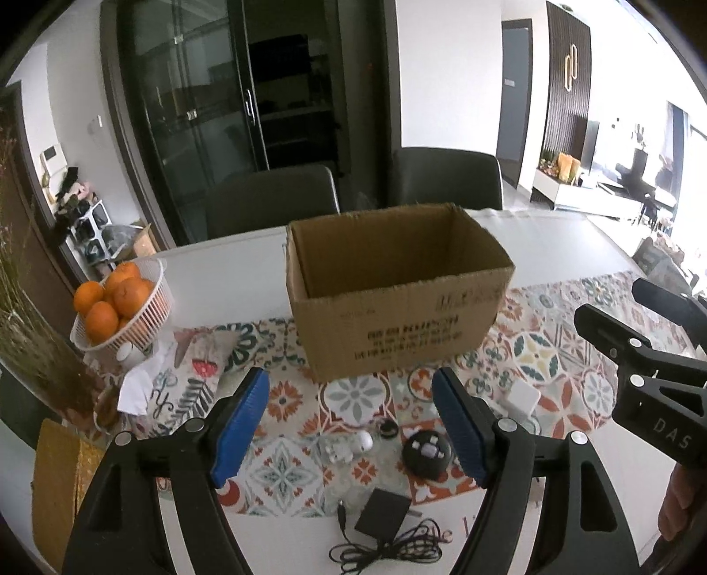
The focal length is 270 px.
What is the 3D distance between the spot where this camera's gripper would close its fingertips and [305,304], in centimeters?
11.3

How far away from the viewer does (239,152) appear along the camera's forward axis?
1260 millimetres

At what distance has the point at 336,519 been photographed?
219mm

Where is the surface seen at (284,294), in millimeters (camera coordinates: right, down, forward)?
(-114, -11, 463)

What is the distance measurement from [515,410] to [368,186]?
1.608 m

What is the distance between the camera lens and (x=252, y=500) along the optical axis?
0.233 meters

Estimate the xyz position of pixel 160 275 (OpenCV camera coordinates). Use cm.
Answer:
(-35.4, -4.8, 41.5)

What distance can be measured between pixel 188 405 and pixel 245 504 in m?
0.136

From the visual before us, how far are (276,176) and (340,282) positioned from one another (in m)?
0.396

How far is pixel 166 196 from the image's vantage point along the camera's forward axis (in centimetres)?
132.6

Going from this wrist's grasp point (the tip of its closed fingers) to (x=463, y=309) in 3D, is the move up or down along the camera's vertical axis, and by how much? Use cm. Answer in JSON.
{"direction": "up", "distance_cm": 2.5}

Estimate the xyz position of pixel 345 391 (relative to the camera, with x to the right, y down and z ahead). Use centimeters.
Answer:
(-0.6, 11.4, 33.1)

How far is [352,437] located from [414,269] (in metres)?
0.262

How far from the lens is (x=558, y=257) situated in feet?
1.611

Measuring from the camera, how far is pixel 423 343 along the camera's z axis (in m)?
0.308

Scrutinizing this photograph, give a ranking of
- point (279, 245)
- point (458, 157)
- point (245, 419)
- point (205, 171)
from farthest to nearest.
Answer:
point (205, 171), point (458, 157), point (279, 245), point (245, 419)

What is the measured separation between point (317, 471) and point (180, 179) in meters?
1.710

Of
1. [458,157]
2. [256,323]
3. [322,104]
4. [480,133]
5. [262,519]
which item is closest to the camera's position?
[262,519]

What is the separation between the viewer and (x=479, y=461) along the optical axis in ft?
0.208

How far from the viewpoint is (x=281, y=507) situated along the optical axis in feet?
0.748

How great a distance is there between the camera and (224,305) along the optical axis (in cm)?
45.5

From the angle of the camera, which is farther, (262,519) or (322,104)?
(322,104)

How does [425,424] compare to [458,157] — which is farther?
[458,157]

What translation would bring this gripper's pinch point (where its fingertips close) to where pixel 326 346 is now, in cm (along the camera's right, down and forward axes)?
(-2.5, 1.3, 14.9)

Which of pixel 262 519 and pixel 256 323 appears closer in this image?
pixel 262 519

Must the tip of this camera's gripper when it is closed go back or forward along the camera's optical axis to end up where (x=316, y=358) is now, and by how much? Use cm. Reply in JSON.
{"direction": "forward", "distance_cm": 16.3}

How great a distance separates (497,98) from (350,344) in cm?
160.8
